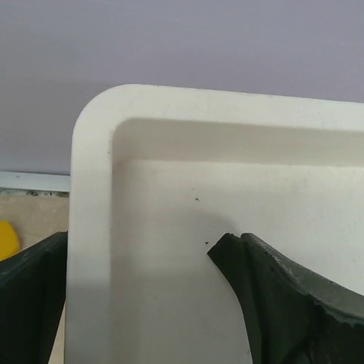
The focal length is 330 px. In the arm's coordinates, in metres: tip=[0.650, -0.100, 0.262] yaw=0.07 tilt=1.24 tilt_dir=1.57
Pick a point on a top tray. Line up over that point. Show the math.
Top tray: at (91, 189)
Where the gripper would land: (157, 240)
Error right in the image ≈ -0.030 m
Error up in the image ≈ 0.011 m
Image right, in the arm's axes = (cos(yaw), sin(yaw)) = (cos(0.07), sin(0.07)) = (0.998, 0.070)
Image up, in the arm's axes = (-sin(yaw), cos(yaw)) = (-0.070, 0.998)
Move = error right * image right + error up * image up = -0.030 * (0.998, 0.070) + 0.011 * (-0.070, 0.998) = (-0.031, 0.009) m
Goal = tip + move = (0.650, -0.100) + (-0.031, 0.009) = (0.619, -0.091) m
Distance to move = sqrt((-0.031)^2 + 0.009^2) = 0.032 m
Lined up to begin with (within 0.02 m)? 0.032 >= 0.02, so no
